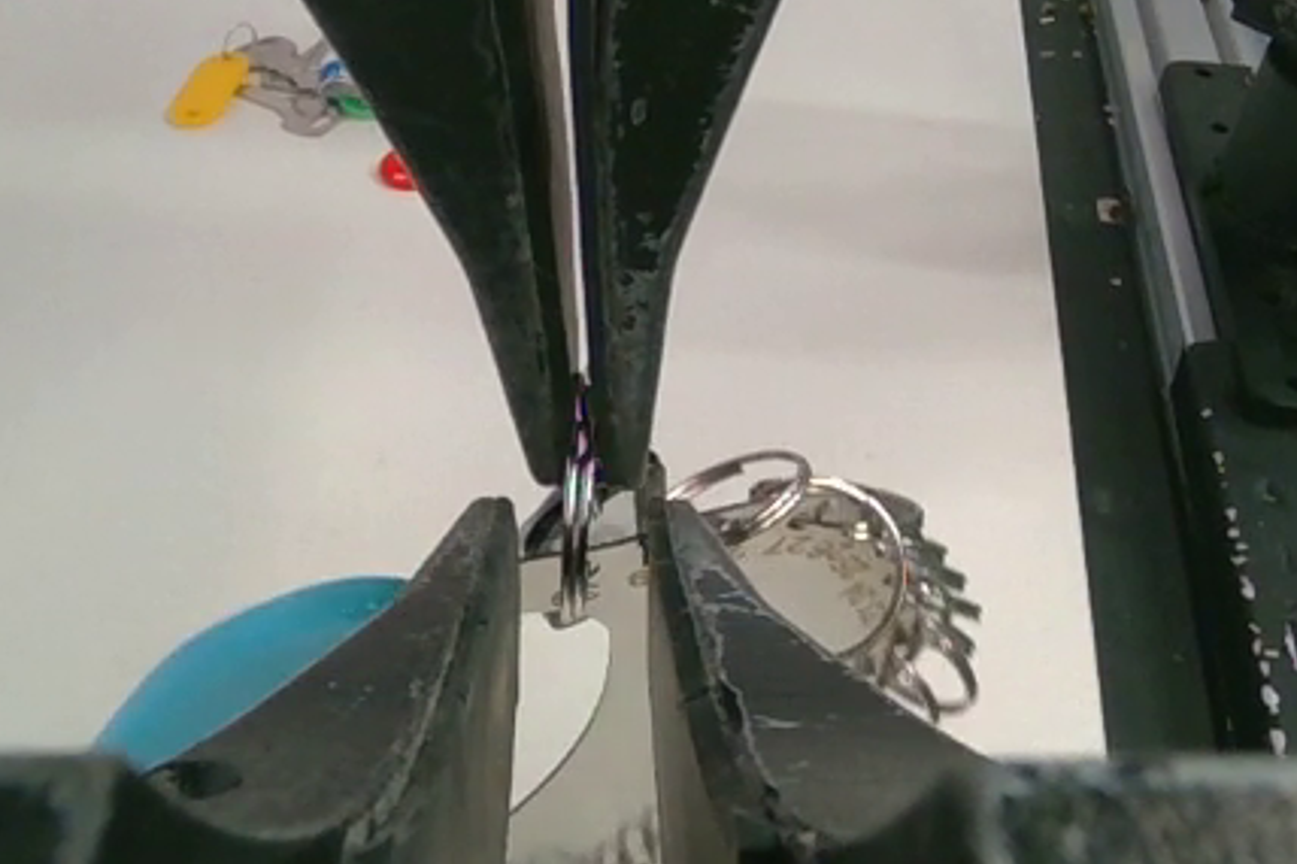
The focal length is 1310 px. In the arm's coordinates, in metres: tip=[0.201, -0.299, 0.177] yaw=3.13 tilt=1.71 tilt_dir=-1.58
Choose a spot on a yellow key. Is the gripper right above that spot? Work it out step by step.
Yellow key: pixel (216, 80)
Where the gripper would land: (579, 529)
Offset right in the picture ≈ -0.155 m
Offset up in the picture ≈ 0.375 m
Picture right, in the arm's axes = (cos(yaw), sin(yaw)) = (cos(3.13), sin(3.13)) = (-1.000, 0.012)
Picture up, in the arm's axes = (-sin(yaw), cos(yaw)) = (-0.012, -1.000)
Move = offset right × picture right + offset up × picture up = -0.155 × (-1.000, 0.012) + 0.375 × (-0.012, -1.000) = (0.150, -0.377) m
Goal = tip + move = (0.201, -0.299) + (0.150, -0.377) = (0.351, -0.676) m
Distance to move = √(0.150² + (-0.377)²) = 0.406 m
Lined up (within 0.02 m)? 0.406 ≥ 0.02, so no
